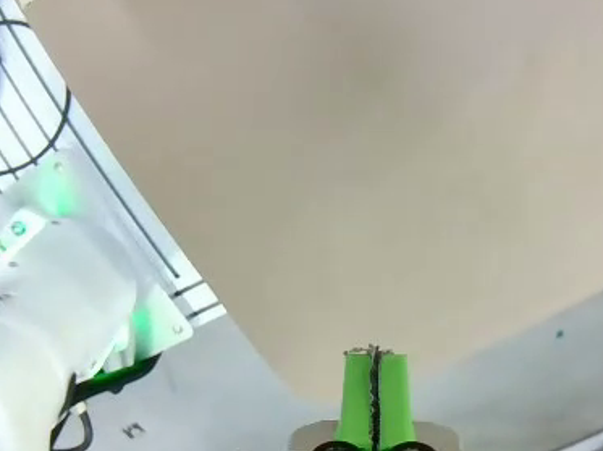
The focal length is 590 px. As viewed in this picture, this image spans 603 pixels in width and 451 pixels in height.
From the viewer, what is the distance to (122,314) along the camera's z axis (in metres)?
0.568

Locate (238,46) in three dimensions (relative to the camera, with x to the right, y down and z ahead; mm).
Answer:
(-41, -114, 363)

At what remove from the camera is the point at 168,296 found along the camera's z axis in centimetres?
60.9

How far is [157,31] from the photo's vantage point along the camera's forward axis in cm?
36.1

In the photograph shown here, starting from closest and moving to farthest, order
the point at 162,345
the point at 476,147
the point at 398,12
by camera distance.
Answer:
the point at 398,12 < the point at 476,147 < the point at 162,345

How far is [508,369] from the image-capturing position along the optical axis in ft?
5.009

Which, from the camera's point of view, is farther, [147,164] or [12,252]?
[12,252]

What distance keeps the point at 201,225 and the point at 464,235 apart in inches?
7.36

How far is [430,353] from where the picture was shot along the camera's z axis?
448 millimetres

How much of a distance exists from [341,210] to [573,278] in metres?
0.186

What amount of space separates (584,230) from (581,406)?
144.5 centimetres

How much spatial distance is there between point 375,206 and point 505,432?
1.487 m

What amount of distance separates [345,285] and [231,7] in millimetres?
210

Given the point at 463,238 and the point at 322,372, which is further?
the point at 322,372

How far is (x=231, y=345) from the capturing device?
1.551 meters

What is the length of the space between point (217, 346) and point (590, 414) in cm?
114.2

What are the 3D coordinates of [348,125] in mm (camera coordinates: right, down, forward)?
(30, -66, 380)

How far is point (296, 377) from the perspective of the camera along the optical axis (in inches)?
18.20

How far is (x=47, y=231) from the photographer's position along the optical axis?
54.2cm

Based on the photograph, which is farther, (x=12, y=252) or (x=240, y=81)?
(x=12, y=252)

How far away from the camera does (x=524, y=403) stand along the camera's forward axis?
1.577 m

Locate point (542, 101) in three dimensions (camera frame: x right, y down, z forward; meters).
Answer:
(0.159, -0.084, 0.363)

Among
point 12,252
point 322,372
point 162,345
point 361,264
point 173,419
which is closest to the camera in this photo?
point 361,264
